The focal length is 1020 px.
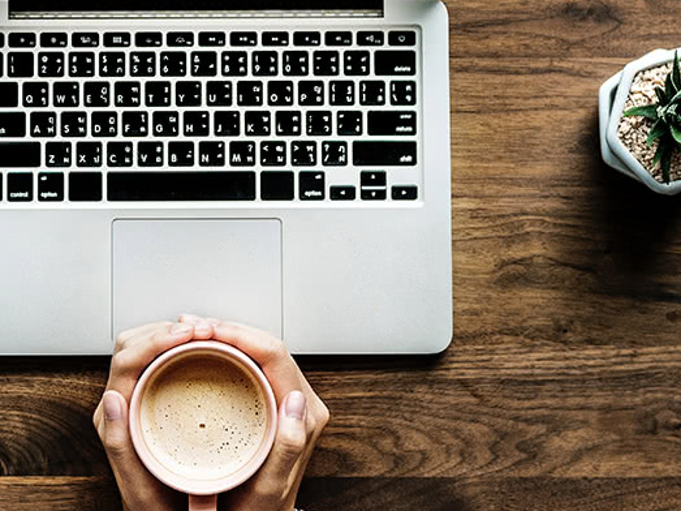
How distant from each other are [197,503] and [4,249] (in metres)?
0.26

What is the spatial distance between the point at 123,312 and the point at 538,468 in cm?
38

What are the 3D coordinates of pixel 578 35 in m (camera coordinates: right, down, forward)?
(0.20, -0.19, 0.93)

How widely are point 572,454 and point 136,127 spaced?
18.4 inches

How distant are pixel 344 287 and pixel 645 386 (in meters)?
0.28

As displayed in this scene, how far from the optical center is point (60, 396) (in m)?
0.85

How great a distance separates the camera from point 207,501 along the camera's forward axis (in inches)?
30.3

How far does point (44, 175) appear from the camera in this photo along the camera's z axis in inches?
32.2

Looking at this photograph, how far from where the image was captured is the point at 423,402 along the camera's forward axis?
2.95 ft

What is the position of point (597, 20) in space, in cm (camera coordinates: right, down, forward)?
(22, -21, 93)

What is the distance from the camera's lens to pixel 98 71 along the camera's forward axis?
83 centimetres

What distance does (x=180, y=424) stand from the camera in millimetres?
803

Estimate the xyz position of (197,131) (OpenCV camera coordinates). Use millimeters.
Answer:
(-119, -103, 838)

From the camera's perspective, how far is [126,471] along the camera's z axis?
2.63 ft

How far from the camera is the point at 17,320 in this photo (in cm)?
82

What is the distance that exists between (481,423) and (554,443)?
0.21ft

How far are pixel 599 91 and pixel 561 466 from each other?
0.32m

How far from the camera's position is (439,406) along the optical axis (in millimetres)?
902
